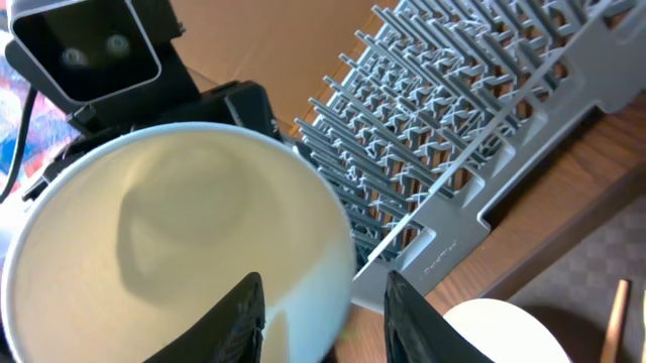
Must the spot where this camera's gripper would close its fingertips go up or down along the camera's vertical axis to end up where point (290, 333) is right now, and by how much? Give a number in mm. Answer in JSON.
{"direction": "down", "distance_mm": 18}

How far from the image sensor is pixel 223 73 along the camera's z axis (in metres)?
0.779

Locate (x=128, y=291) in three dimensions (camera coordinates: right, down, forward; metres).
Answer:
(-0.068, 0.040, 0.116)

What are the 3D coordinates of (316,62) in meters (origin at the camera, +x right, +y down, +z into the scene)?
(-0.009, -0.284, 0.787)

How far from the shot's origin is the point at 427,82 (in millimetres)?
523

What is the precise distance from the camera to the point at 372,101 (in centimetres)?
61.4

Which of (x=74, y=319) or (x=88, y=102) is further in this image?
(x=88, y=102)

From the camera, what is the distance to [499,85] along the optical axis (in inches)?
16.15

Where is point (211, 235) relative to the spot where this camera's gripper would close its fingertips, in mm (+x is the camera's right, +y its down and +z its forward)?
(-44, -12, 39)

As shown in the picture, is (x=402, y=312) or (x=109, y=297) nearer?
(x=402, y=312)

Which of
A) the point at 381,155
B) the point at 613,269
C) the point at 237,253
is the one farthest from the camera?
the point at 381,155

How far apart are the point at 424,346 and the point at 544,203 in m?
0.322

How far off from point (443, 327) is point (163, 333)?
0.323 feet

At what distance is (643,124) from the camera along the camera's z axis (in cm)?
28.0

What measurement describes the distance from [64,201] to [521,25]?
49.8cm

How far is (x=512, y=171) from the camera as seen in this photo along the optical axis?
313 mm

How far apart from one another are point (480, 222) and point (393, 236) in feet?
0.314

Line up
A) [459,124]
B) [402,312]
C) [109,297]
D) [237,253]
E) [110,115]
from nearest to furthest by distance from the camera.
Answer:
[402,312]
[109,297]
[237,253]
[110,115]
[459,124]

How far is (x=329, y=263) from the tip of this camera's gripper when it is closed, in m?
0.018

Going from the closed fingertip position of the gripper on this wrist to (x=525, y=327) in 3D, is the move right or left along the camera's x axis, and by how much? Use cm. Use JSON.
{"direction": "right", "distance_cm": 15.7}

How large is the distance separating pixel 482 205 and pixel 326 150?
0.349 meters

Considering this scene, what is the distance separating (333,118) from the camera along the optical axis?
2.126ft

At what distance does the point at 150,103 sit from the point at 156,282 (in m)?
0.098

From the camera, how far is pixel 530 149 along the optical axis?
0.303 m

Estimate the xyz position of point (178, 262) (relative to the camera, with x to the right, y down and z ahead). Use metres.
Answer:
(-0.057, 0.033, 0.130)

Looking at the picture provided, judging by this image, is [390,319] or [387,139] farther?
[387,139]

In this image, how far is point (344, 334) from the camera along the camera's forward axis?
1.523 ft
